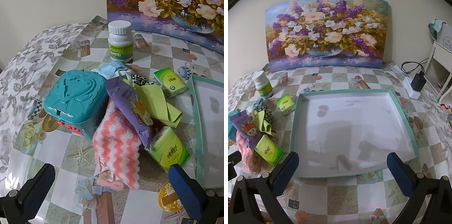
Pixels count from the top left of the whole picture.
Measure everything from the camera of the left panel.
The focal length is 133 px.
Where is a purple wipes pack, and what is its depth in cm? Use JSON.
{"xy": [131, 101], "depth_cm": 16.1}
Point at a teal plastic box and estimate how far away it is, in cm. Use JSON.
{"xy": [72, 98], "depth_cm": 16.4}
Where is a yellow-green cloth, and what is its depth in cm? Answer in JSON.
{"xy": [157, 103], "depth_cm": 18.9}
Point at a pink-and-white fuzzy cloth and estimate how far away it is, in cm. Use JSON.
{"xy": [118, 145], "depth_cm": 18.6}
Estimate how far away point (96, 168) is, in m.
0.212
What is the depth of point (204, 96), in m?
0.248
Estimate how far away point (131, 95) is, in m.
0.166
